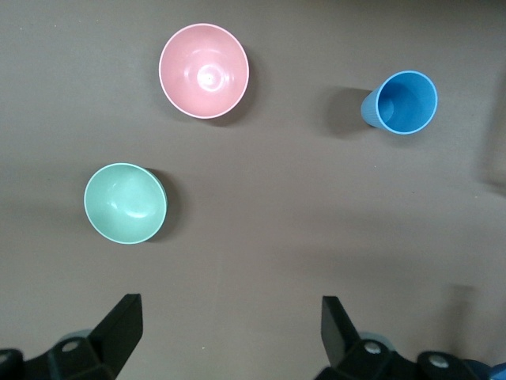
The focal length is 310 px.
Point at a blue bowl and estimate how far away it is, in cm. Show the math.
Pixel: (125, 198)
Opposite edges: (84, 203), (167, 203)
Apparent size = 167 - 84 = 83 px
Physical size ≈ 13.2 cm
Depth = focal length × physical size / apparent size = 310 × 13.2 / 83 = 49.3 cm
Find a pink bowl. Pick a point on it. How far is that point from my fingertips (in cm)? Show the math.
Where the fingertips would meet: pixel (234, 302), depth ≈ 16.4 cm
Pink bowl: pixel (204, 69), depth ≈ 49.5 cm
Forward = object depth - fingertip depth = 49.5 - 16.4 = 33.1 cm
Right of the fingertips ≈ -7.1 cm
Down from the fingertips ≈ -25.8 cm
Straight-line distance = √(forward² + right² + down²) = √(33.1² + (-7.1)² + (-25.8)²) = 42.6 cm
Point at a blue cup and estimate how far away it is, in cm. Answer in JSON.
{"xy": [401, 106], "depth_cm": 48.5}
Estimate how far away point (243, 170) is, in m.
0.54
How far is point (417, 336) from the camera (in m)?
0.58
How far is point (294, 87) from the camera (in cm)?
50.8
